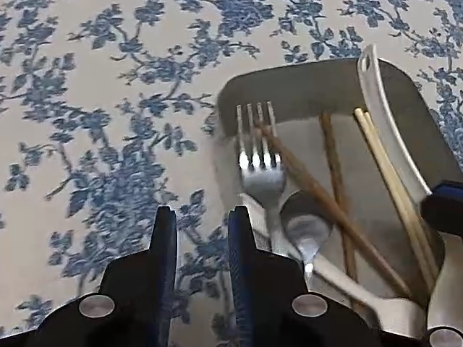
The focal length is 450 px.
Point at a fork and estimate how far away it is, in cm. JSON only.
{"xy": [262, 171], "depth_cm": 26.6}
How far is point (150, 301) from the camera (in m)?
0.085
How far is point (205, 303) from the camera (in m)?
0.221
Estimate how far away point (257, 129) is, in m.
0.275
